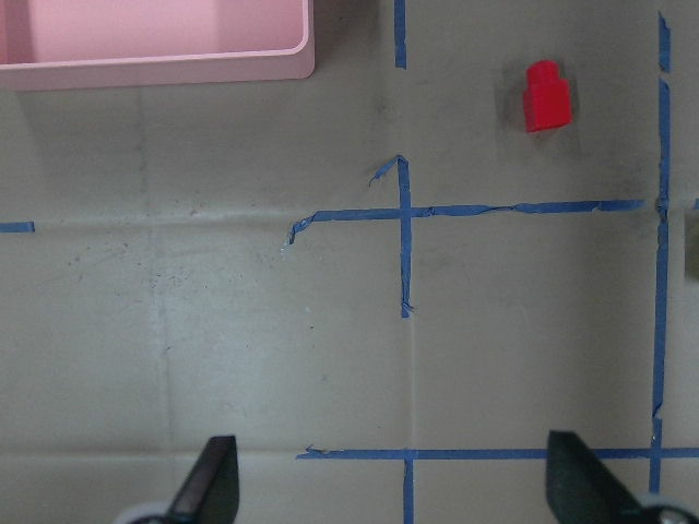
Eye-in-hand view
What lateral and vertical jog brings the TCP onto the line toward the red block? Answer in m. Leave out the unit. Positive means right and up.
0.156, 0.170

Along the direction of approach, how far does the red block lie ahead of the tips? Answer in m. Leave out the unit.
0.299

